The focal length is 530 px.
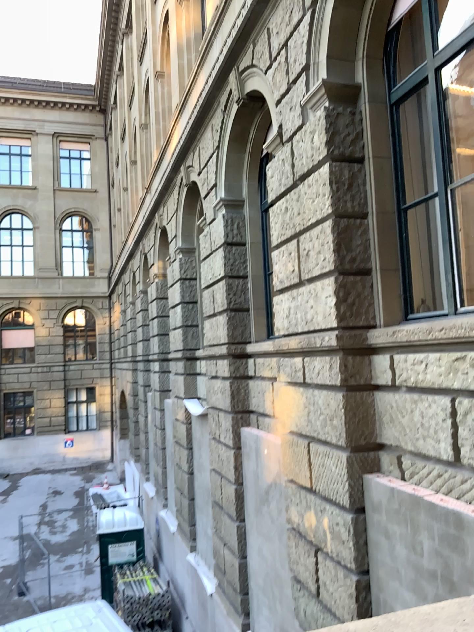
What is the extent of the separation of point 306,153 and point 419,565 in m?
3.54

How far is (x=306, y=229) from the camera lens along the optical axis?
4895 mm

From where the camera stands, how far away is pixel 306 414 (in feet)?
16.1

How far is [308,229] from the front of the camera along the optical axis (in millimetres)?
4879

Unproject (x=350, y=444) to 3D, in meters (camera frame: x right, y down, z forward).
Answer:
(0.99, 1.17, 4.56)

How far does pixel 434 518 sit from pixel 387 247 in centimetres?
227

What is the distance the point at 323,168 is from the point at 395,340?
1.70 m

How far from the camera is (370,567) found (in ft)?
14.3

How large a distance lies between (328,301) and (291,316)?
40cm

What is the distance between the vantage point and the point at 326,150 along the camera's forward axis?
4.76 meters

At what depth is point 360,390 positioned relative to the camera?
454 centimetres

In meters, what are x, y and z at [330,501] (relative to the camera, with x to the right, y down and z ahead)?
(0.86, 1.73, 4.75)

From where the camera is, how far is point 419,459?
12.9 ft

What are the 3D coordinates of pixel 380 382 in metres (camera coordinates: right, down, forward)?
(1.21, 0.62, 4.41)

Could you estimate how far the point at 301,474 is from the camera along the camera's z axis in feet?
16.2

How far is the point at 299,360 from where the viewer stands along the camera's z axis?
4.93m
